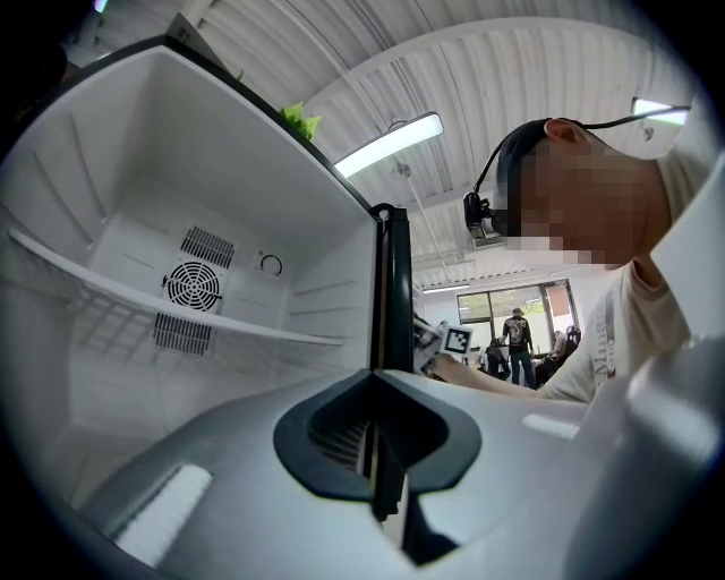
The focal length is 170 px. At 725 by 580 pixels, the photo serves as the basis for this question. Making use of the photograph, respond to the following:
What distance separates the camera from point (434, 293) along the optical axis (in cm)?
458.6

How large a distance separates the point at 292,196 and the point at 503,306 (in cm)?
505.5

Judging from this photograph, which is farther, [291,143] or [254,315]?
[254,315]

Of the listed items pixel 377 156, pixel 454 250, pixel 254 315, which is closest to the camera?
pixel 254 315

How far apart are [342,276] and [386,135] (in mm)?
1406

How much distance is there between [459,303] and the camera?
4.332 metres

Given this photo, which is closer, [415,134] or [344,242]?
[344,242]

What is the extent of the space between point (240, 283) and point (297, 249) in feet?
0.416

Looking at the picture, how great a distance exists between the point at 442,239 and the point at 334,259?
9.862 ft

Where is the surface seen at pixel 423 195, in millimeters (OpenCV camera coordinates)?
(740, -1210, 2026)

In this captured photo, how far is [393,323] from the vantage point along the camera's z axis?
0.210m

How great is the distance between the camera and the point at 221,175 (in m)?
0.161

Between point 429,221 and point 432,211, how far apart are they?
0.374 metres

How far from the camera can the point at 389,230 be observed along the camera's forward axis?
0.257m

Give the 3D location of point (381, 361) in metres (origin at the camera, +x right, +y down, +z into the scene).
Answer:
(0.018, 0.092, 0.202)

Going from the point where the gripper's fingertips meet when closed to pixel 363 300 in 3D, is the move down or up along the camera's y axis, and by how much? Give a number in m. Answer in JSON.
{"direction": "up", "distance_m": 0.036}

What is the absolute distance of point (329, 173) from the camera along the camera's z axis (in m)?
0.188

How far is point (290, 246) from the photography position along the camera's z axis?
0.322m

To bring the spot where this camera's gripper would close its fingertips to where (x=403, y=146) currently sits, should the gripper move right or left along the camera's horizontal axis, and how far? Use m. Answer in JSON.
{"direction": "right", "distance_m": 0.288}

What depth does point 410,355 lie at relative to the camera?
199 mm

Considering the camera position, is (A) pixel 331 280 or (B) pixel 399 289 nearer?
(B) pixel 399 289

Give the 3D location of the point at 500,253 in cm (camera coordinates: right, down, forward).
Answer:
(239.5, -62.1, 259.2)

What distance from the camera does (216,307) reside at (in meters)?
0.215

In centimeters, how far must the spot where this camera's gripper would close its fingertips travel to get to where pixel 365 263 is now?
16.1

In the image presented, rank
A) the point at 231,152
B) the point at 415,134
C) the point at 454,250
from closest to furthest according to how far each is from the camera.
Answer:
the point at 231,152, the point at 415,134, the point at 454,250

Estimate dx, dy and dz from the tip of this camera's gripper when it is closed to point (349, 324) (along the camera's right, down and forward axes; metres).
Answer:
(-0.031, -0.004, 0.116)

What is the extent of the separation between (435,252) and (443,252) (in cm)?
15.5
